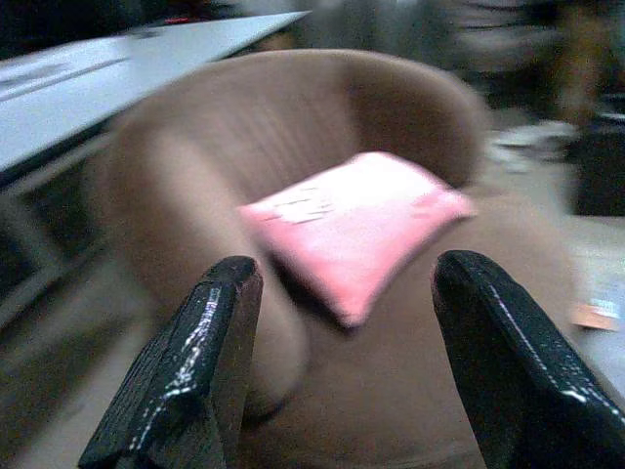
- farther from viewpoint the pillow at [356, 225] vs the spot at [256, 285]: the pillow at [356, 225]
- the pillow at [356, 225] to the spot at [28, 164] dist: 50 cm
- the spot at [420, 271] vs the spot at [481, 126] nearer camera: the spot at [420, 271]
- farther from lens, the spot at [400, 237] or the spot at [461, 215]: the spot at [461, 215]
